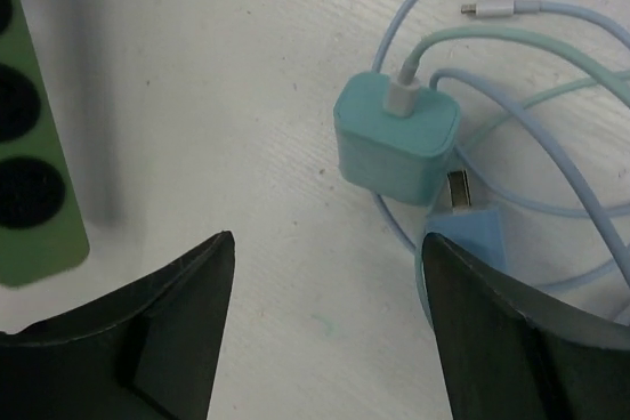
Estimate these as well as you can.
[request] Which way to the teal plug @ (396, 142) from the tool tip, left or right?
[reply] Right, judging by the image.
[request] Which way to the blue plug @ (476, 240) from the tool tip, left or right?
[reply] Right, judging by the image.
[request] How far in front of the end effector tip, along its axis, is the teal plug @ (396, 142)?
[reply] 2.9 cm along the approach axis.
